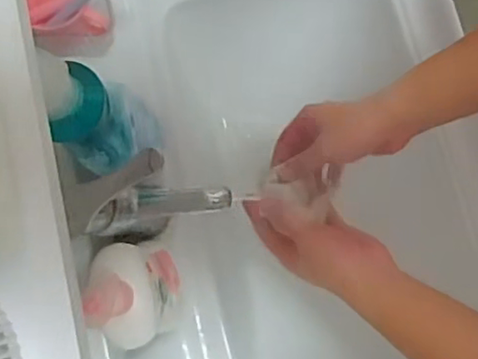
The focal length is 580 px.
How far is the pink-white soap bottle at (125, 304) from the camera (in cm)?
55.8
